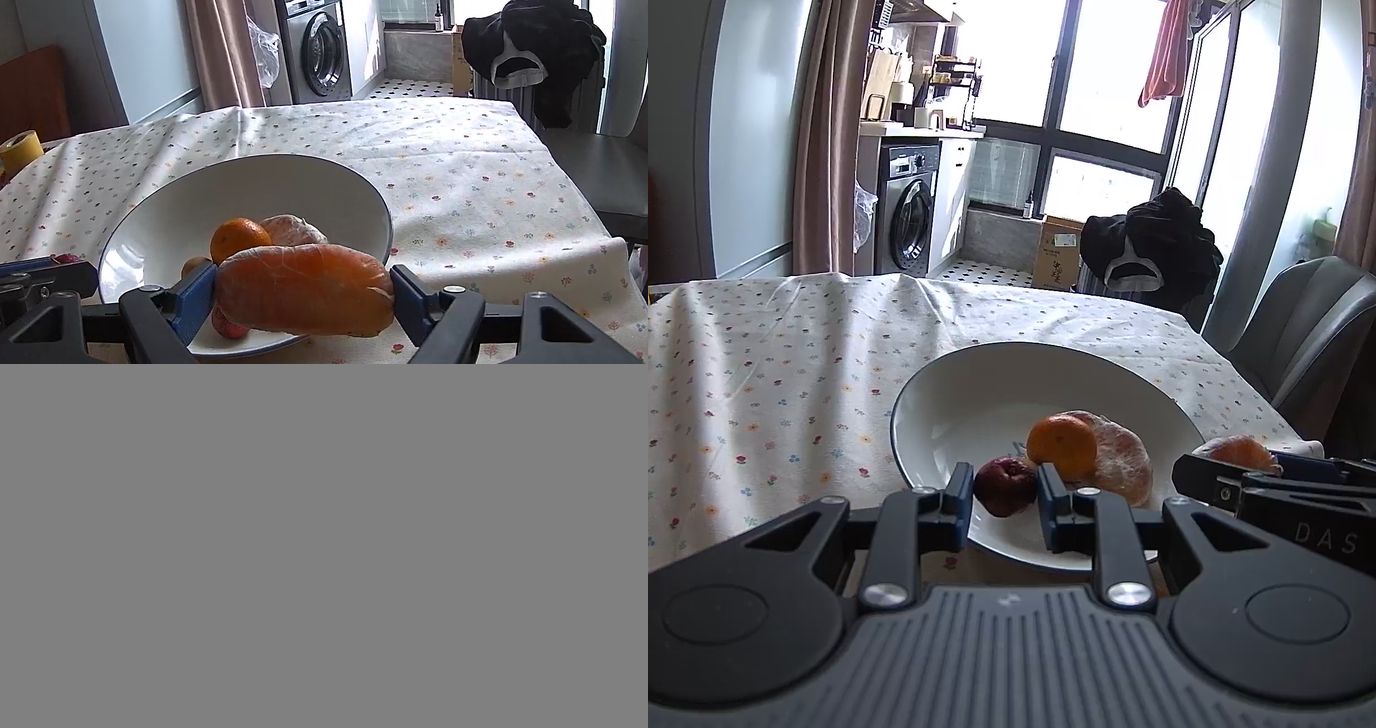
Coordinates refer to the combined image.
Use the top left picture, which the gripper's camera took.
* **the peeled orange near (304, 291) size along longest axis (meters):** 0.060
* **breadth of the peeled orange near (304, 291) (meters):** 0.031
